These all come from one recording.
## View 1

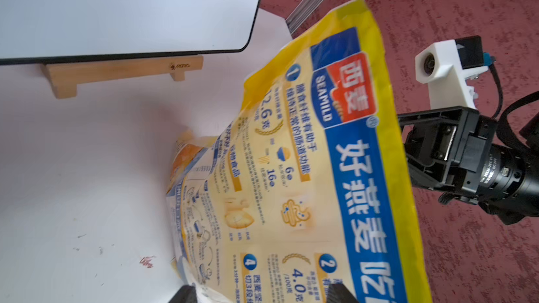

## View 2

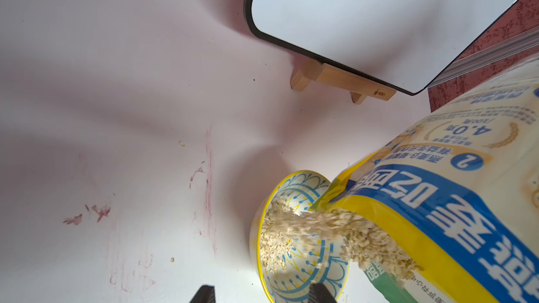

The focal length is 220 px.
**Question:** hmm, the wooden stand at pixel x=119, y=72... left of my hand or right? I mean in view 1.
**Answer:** left

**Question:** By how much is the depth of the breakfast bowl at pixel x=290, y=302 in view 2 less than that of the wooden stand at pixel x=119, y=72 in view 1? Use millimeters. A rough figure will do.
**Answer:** 76

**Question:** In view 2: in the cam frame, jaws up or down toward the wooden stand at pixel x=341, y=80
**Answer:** up

